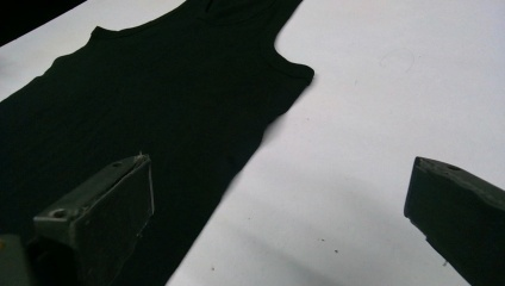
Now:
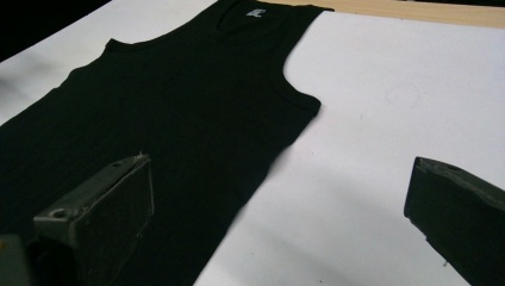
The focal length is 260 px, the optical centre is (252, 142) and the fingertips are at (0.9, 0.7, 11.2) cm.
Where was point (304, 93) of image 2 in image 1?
[297, 63]
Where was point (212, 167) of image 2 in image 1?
[204, 137]
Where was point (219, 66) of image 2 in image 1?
[209, 45]
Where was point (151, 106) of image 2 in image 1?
[140, 86]
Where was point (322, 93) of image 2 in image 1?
[315, 61]
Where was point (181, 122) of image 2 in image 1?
[171, 98]
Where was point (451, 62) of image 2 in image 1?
[445, 28]
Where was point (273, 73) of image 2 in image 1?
[264, 48]
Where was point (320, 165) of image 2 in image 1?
[317, 128]
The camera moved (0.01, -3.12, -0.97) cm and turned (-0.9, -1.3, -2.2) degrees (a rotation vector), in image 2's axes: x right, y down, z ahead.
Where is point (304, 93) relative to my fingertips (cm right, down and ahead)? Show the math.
Same point in image 1: (297, 63)
Lens distortion: small
Without the rotation = (297, 63) rotated by (0.9, 1.3, 2.2) degrees = (306, 60)
Disparity in y = 60 − 93 = -33 px
Pixels from centre = 60 − 142 = -82 px
Depth = (focal length × move down − pixels from centre × move ahead) ÷ disparity = (260 × (-3.12) − (-82) × (-0.97)) ÷ (-33) = (-811.2 − 79.54) ÷ (-33) = -890.74 ÷ (-33) = 27.0 cm
Right of the camera = (x − centre x) × depth ÷ focal length = (304 − 252) × 27.0 ÷ 260 = 5.4 cm
Down from the camera = (y − centre y) × depth ÷ focal length = (93 − 142) × 27.0 ÷ 260 = -5.1 cm
Offset = (right, down, depth) − fingertips = (5.4, -5.1, 27.0) − (0.9, 0.7, 11.2) = (4.5, -5.8, 15.8) cm
Would closing now pinch that exact spot? no
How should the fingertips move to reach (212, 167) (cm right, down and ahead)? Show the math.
Same point in image 1: (204, 137)
Lens distortion: small
Without the rotation = (204, 137) rotated by (0.9, 1.3, 2.2) degrees = (210, 131)
Disparity in y = 131 − 167 = -36 px
Pixels from centre = 131 − 142 = -11 px
Depth = (focal length × move down − pixels from centre × move ahead) ÷ disparity = (260 × (-3.12) − (-11) × (-0.97)) ÷ (-36) = (-811.2 − 10.67) ÷ (-36) = -821.87 ÷ (-36) = 22.8 cm
Right of the camera = (x − centre x) × depth ÷ focal length = (212 − 252) × 22.8 ÷ 260 = -3.5 cm
Down from the camera = (y − centre y) × depth ÷ focal length = (167 − 142) × 22.8 ÷ 260 = 2.2 cm
Offset = (right, down, depth) − fingertips = (-3.5, 2.2, 22.8) − (0.9, 0.7, 11.2) = (-4.4, 1.5, 11.6) cm
Would closing now pinch that exact spot? no
